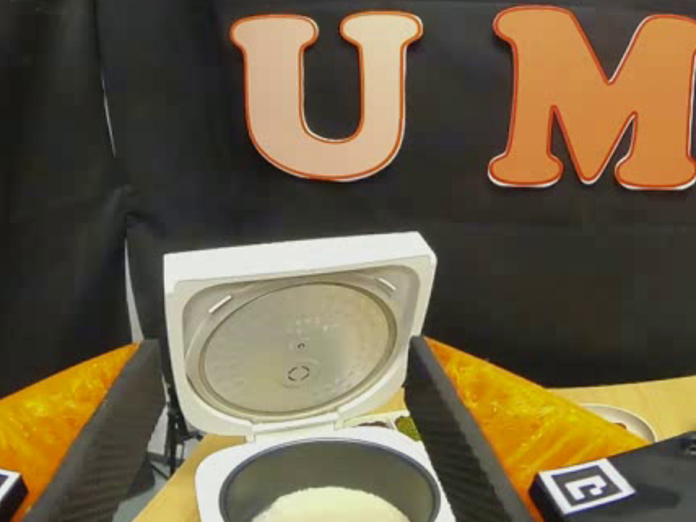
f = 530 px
Find the depth of the spot at <438, 509>. No need to be exact.
The depth of the spot at <438, 509> is 47 centimeters.
What depth does the camera see the spot at <664, 363> at? No need to be exact.
Relative to the camera, the spot at <664, 363> sits at a depth of 88 centimeters.
How far does the spot at <230, 332> lie from the point of view of this shot? No need to be exact.
Relative to the camera, the spot at <230, 332> sits at a depth of 45 centimeters.
Give the 3D distance separating the spot at <664, 363> and the spot at <438, 509>. No need to be exact.
The 3D distance between the spot at <664, 363> and the spot at <438, 509> comes to 67 centimeters.
Say how far the spot at <654, 210> is from the spot at <672, 135>. No need to be exact.
From the spot at <654, 210> to the spot at <672, 135> it is 14 centimeters.
Taking the spot at <654, 210> as the reference, how far behind it is the spot at <182, 130> in depth? No need to be exact.
From the viewpoint, the spot at <182, 130> is farther than the spot at <654, 210> by approximately 14 centimeters.
Please report the distance between the lens and the spot at <648, 404>. No need to be exact.
The picture puts the spot at <648, 404> at a depth of 76 centimeters.
What's the distance between the spot at <182, 130> and the spot at <648, 404>? No need to be exact.
The distance of the spot at <182, 130> from the spot at <648, 404> is about 102 centimeters.
